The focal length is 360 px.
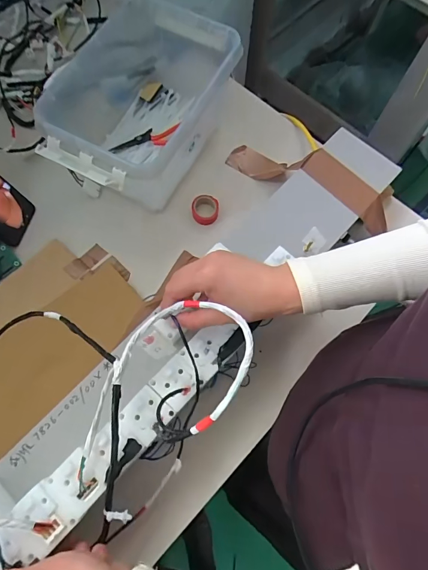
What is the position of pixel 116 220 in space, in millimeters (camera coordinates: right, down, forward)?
(-159, -106, 592)

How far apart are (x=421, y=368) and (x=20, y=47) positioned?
0.847 meters

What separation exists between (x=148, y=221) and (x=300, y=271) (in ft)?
0.962

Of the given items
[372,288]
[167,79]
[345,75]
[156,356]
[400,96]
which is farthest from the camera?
[345,75]

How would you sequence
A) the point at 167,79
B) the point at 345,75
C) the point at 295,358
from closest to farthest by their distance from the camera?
the point at 295,358
the point at 167,79
the point at 345,75

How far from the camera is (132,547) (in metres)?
0.433

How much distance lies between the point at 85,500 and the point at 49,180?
0.526 m

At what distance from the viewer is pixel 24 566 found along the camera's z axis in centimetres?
33.2

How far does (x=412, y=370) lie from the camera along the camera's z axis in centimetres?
23.8

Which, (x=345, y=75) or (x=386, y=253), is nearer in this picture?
(x=386, y=253)

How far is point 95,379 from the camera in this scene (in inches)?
16.97

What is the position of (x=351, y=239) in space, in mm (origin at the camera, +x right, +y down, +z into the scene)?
(199, -66, 528)

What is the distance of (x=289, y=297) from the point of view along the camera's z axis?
1.180ft

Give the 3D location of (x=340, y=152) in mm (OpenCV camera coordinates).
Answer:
(187, -196, 540)

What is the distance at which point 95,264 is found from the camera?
560 millimetres

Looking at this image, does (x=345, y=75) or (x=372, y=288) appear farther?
(x=345, y=75)

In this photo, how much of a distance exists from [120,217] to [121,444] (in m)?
0.353

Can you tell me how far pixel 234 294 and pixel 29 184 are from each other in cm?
49.4

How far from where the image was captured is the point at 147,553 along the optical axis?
1.417 ft

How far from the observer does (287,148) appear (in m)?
0.644

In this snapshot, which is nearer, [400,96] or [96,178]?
[96,178]

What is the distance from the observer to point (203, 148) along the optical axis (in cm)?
58.1

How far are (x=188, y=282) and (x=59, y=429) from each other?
23.4cm
